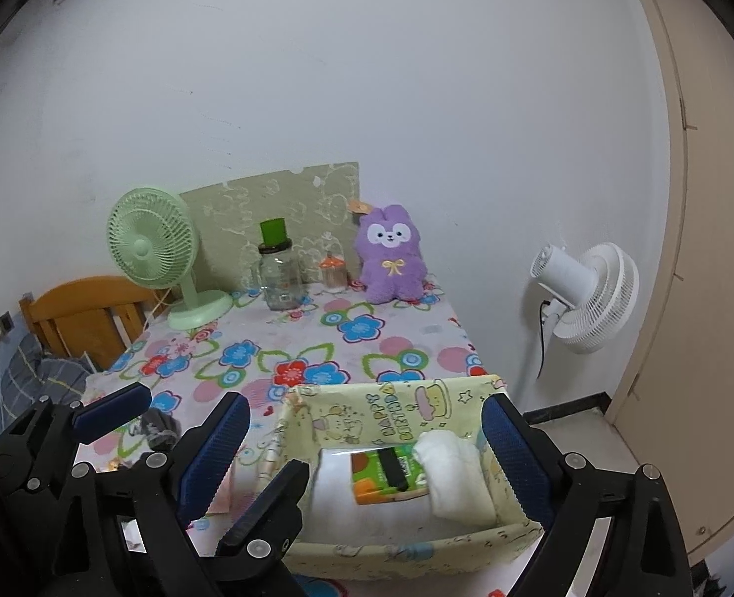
Depth check: which is nearer the camera, the point at (x=226, y=168) or the point at (x=433, y=449)?
The point at (x=433, y=449)
Which is nearest the camera out of the point at (x=362, y=418) and the point at (x=413, y=85)?
The point at (x=362, y=418)
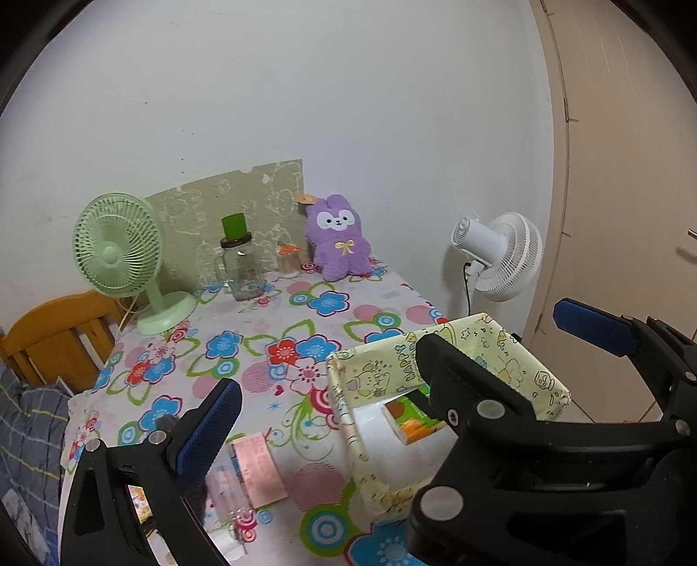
Depth check: which is nearer the camera, the point at (x=264, y=91) or the point at (x=558, y=371)?
The point at (x=264, y=91)
Which is nearest the camera out of the point at (x=545, y=187) and the point at (x=397, y=392)?
The point at (x=397, y=392)
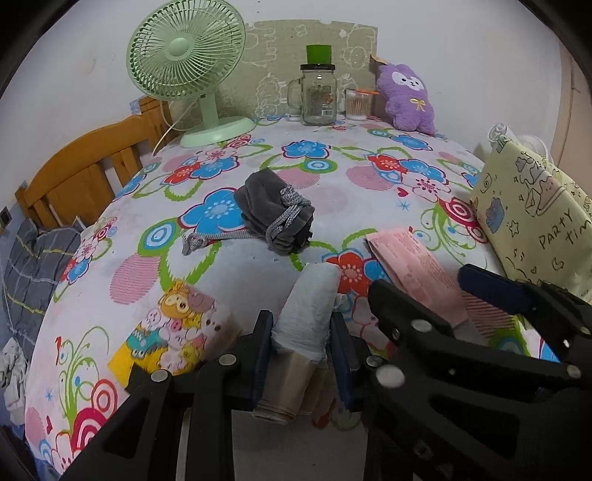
Depth check: which is nearer the camera, the point at (x=390, y=227) or the point at (x=480, y=156)?
The point at (x=390, y=227)
Which is nearest the camera out of the point at (x=308, y=302) and the point at (x=289, y=355)?
The point at (x=289, y=355)
